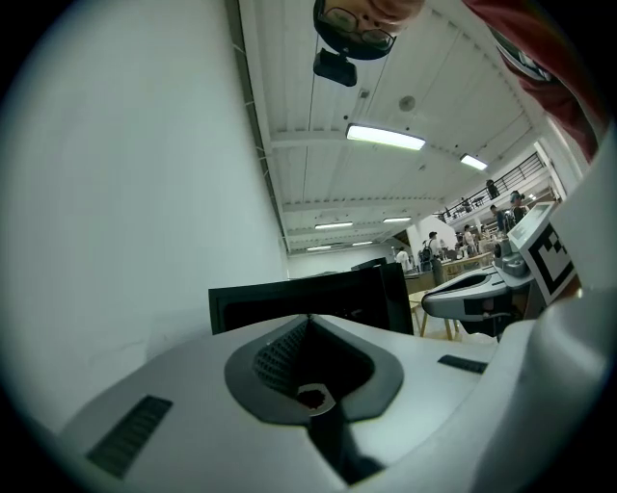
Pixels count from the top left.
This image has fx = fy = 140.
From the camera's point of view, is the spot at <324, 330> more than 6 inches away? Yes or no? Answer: No
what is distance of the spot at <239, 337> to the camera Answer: 0.067 meters
